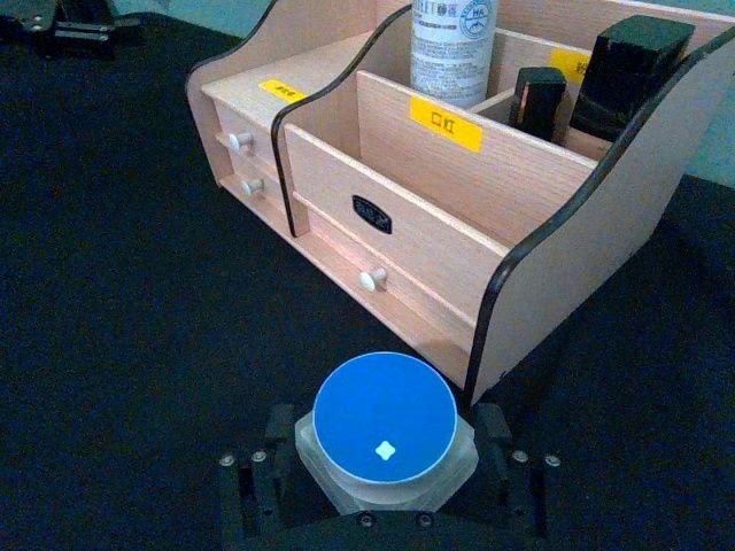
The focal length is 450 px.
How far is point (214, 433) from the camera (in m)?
0.226
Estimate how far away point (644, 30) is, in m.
0.183
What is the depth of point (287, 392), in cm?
24.0
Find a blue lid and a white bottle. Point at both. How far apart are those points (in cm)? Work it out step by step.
Blue lid: at (384, 408), depth ≈ 16.7 cm
White bottle: at (453, 29), depth ≈ 22.5 cm
Gap across the image ≈ 17.7 cm
Depth gap = 22.5 - 16.7 = 5.8 cm
Straight-line distance = √(gap across the image² + depth gap²) = √(17.7² + 5.8²) = 18.6 cm
